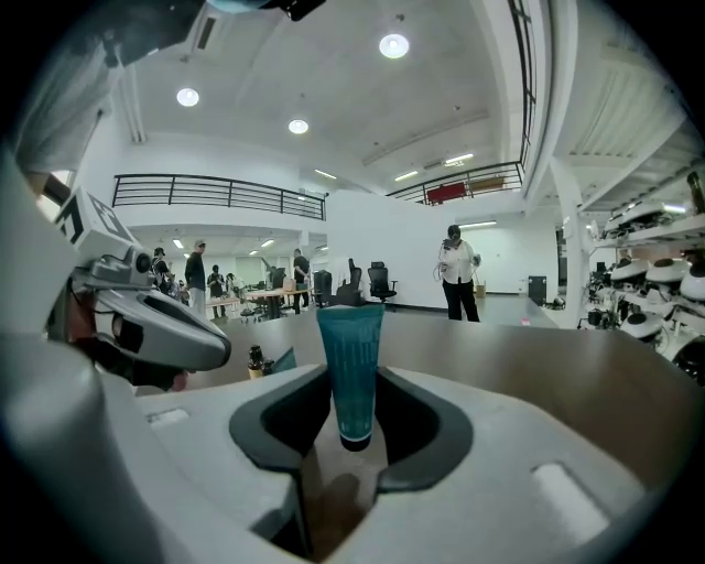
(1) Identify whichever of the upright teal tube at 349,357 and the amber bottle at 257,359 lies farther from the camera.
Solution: the amber bottle
